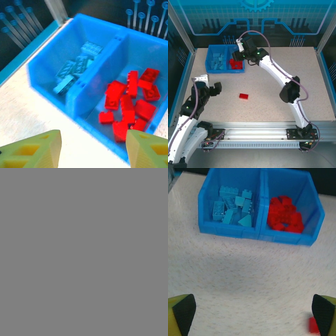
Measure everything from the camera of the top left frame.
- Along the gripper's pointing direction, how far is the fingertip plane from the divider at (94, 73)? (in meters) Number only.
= 0.189
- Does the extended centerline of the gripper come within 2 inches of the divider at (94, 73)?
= yes
